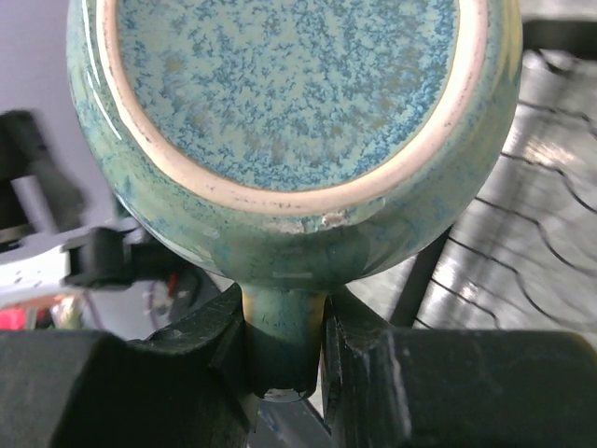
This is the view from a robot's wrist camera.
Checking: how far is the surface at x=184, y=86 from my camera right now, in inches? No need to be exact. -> Maybe 3 in.
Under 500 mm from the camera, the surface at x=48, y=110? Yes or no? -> no
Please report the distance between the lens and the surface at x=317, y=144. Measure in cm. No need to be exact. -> Approximately 7 cm.
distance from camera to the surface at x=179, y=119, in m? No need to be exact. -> About 0.07 m.
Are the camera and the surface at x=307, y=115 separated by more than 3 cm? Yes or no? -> yes
